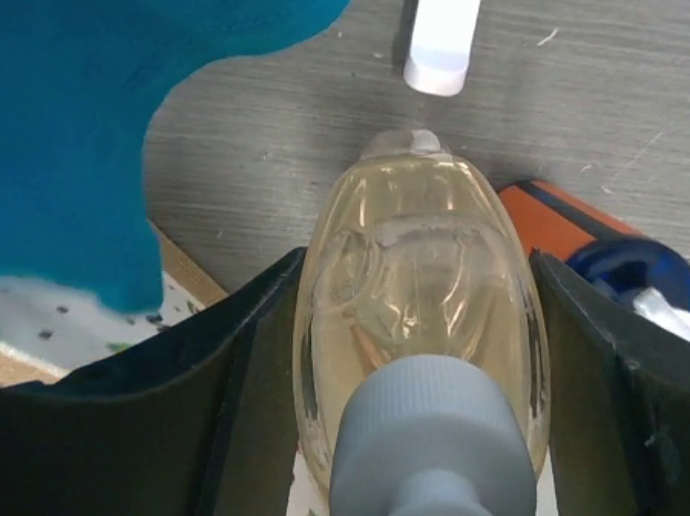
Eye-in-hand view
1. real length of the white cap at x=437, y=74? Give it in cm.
Roughly 2.8 cm at its longest.
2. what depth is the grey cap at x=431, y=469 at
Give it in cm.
8.3 cm.
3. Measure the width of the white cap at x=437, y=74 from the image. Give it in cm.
roughly 1.9 cm
